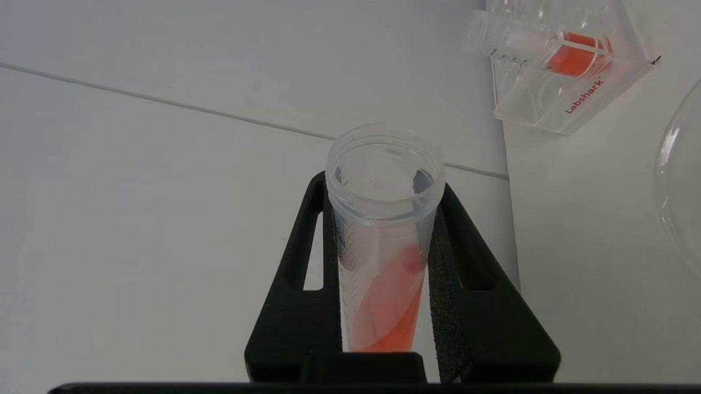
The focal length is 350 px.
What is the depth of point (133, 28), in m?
0.411
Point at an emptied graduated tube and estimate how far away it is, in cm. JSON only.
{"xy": [373, 215], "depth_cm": 9.7}
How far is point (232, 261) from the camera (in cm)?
32.5
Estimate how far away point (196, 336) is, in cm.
29.3
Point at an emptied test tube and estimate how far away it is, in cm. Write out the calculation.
Location: (505, 39)
Opposite edges: (467, 30), (600, 61)
Size in the image = sqrt((600 - 467)^2 + (61 - 30)^2) = 137 px
Real size ≈ 9.7 cm
Distance from the camera = focal length * real size / size in the image = 350 * 9.7 / 137 = 24.8 cm
